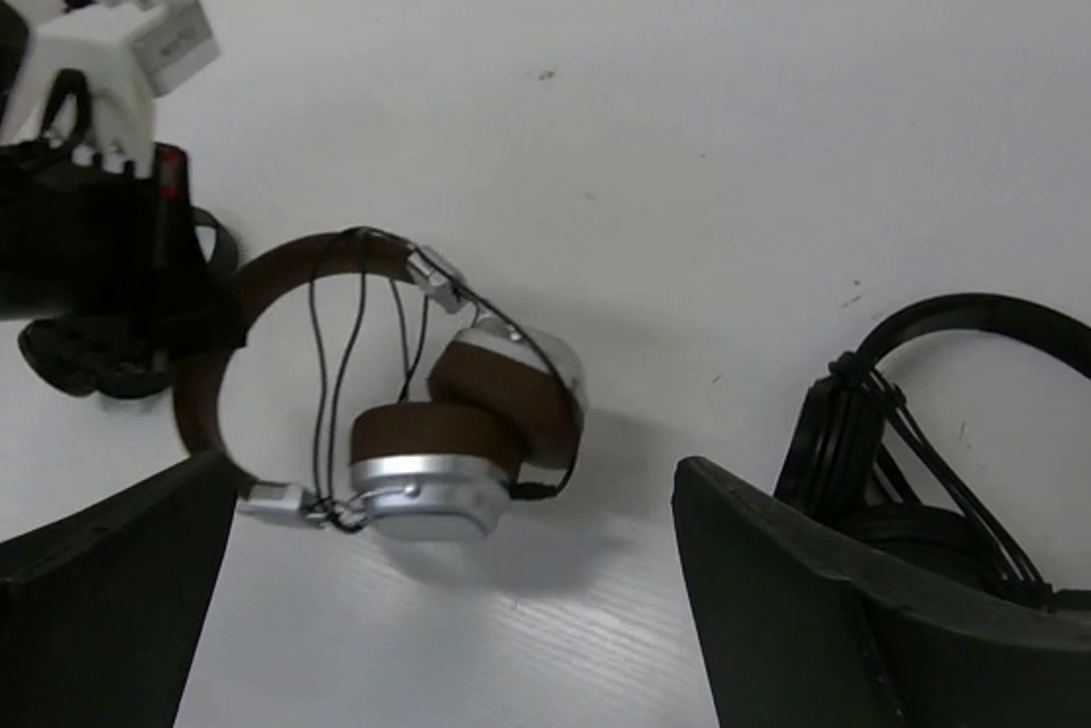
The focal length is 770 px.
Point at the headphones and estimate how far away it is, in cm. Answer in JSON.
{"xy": [437, 465], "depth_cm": 31.7}
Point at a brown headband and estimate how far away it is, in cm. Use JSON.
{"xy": [280, 270], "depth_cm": 40.6}
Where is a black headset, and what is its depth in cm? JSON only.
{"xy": [844, 481], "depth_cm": 31.6}
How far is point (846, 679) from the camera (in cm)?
7.9
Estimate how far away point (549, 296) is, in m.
0.474
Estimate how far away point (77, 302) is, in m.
0.307
